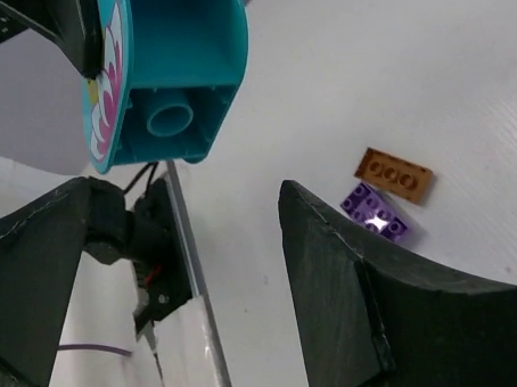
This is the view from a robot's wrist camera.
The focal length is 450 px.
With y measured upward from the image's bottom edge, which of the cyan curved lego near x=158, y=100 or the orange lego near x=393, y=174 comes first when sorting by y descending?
the cyan curved lego
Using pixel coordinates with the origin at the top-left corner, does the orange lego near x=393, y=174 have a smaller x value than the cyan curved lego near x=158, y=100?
no
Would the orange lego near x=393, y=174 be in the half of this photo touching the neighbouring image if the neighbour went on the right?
yes
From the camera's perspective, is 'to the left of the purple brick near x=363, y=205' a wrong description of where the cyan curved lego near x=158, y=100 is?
no
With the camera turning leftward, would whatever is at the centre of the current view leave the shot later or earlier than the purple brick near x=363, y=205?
later
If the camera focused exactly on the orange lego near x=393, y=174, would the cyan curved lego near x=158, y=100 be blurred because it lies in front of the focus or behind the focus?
in front of the focus
